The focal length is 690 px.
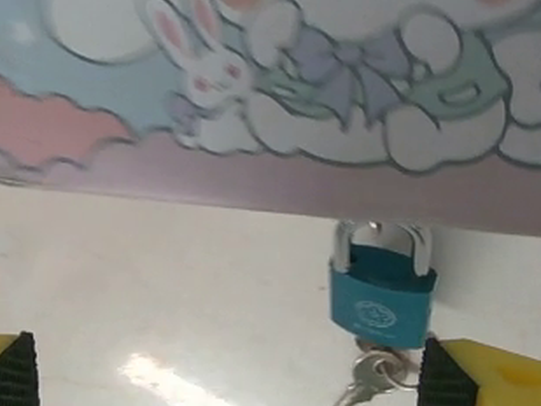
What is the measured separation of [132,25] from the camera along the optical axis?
0.128 m

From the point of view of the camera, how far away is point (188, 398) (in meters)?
0.221

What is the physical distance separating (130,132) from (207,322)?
0.320 ft

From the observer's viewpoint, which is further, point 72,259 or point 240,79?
point 72,259

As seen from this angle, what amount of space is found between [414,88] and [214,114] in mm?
36

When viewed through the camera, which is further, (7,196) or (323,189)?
(7,196)

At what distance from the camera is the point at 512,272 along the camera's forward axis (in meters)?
0.181

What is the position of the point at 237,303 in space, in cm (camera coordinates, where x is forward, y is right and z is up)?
(21.0, -1.0, -3.0)

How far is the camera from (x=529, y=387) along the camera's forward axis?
8.0 cm

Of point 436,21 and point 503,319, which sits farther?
point 503,319

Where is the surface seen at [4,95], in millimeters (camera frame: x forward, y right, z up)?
(142, -57, 23)

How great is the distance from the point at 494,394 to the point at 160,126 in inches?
3.01

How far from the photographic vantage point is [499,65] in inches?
4.17

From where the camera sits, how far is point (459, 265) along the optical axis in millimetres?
186

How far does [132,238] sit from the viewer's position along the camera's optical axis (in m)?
0.221

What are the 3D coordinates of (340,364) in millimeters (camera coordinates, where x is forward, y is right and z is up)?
(201, 19, -45)

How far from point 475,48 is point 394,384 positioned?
0.376 ft

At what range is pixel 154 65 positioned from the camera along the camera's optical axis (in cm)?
12.8

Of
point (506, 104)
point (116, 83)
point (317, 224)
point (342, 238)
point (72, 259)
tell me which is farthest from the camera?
point (72, 259)

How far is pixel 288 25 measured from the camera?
0.117 m

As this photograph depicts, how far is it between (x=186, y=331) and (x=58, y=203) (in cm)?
6.1

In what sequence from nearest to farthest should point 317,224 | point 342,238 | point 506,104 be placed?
point 506,104 < point 342,238 < point 317,224

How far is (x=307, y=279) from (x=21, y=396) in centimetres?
11.9
